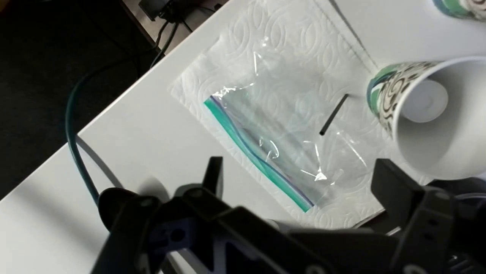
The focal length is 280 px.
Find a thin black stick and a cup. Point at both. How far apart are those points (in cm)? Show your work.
Thin black stick: pixel (344, 97), depth ≈ 29.1 cm
Cup: pixel (441, 142), depth ≈ 23.5 cm
Gap across the image ≈ 7.7 cm
Depth gap = 29.1 − 23.5 = 5.6 cm
Straight-line distance = √(gap across the image² + depth gap²) = √(7.7² + 5.6²) = 9.5 cm
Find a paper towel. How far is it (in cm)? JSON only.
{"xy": [301, 25], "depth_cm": 28.1}
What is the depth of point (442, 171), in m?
0.208
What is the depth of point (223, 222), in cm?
9.0
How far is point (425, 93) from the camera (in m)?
0.242
